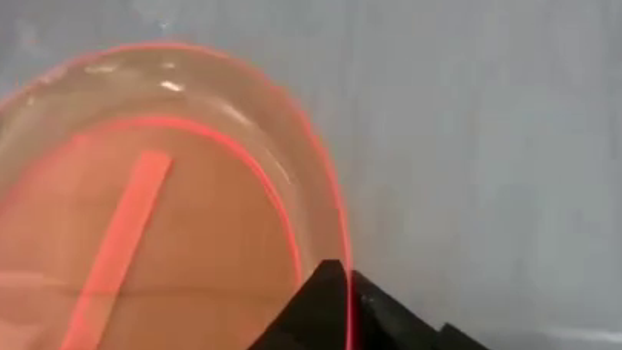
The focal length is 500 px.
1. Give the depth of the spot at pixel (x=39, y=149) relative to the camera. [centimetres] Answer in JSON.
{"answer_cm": 17.4}
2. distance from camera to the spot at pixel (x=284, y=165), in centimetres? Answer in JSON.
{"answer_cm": 13.9}
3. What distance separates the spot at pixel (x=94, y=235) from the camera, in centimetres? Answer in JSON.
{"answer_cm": 15.0}
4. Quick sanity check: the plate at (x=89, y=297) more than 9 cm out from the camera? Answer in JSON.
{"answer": true}
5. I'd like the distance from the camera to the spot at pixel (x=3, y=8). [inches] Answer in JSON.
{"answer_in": 8.5}
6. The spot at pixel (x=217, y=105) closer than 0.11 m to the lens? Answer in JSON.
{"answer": false}
